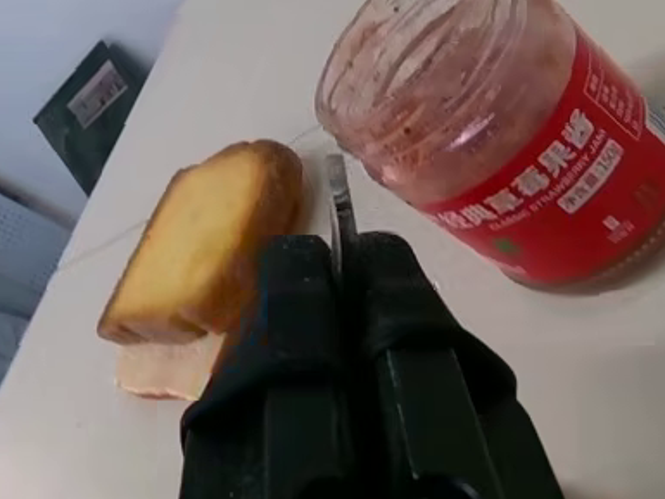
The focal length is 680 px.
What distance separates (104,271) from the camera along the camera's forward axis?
1.794 feet

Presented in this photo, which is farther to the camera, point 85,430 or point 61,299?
point 61,299

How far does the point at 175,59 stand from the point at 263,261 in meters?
0.690

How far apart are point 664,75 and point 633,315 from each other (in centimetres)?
7.6

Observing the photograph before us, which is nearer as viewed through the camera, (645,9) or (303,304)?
(303,304)

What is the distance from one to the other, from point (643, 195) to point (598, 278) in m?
0.026

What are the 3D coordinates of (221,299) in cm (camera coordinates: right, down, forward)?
(-4.9, 2.2, 29.7)

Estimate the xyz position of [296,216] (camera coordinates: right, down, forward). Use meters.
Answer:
(-0.018, -0.016, 0.322)

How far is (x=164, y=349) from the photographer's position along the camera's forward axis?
34.6 cm

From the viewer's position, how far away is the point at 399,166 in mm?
161

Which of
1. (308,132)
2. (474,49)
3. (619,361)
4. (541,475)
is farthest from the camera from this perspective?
(308,132)

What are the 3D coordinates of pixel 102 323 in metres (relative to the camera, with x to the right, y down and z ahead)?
(-0.131, 0.043, 0.380)

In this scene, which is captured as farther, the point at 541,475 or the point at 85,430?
the point at 85,430

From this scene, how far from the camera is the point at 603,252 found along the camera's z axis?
17.5cm

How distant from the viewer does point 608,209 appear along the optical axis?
16.7 centimetres

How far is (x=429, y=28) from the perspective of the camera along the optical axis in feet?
0.503

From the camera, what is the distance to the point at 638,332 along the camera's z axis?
6.84 inches

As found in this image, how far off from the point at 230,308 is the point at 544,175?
0.175 metres

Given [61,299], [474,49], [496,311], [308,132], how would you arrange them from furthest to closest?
[61,299], [308,132], [496,311], [474,49]

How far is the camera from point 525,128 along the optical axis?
0.494 ft

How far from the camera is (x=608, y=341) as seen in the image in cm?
17.9

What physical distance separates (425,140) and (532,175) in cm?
2.6

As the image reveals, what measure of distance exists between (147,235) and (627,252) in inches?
11.45
